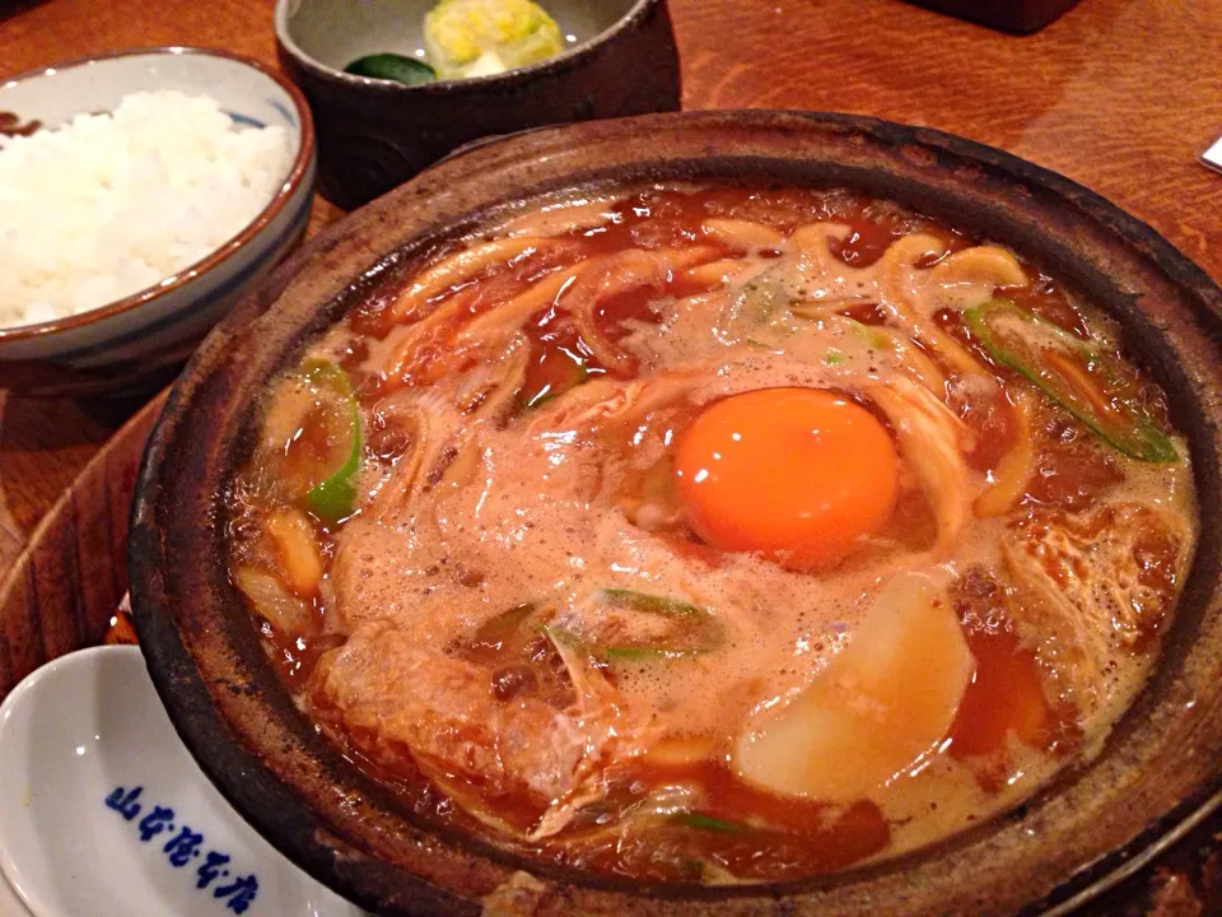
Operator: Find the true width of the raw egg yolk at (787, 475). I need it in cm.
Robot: Close to 4.0 centimeters.
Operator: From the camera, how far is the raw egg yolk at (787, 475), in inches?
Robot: 9.5 inches.
